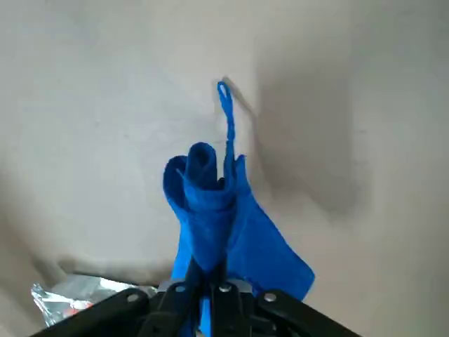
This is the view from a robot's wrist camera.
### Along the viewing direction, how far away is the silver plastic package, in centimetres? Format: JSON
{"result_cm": 39.3}

